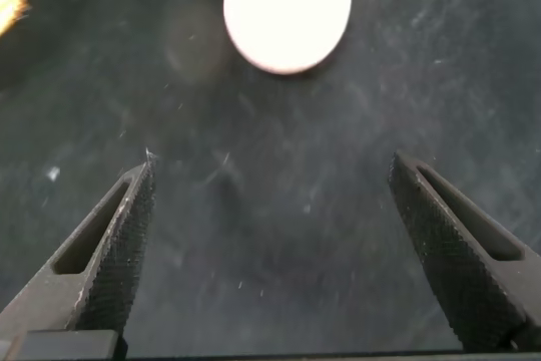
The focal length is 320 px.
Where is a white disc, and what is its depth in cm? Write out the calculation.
Pixel: (287, 31)
Endpoints: (230, 37), (341, 37)
Apparent span = 341 - 230 = 111 px
Real span ≈ 6.1 cm
Depth = focal length · real span / apparent span = 320 · 6.1 / 111 = 17.6 cm
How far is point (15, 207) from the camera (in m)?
0.176
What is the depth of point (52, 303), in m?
0.069
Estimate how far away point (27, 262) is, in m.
0.178
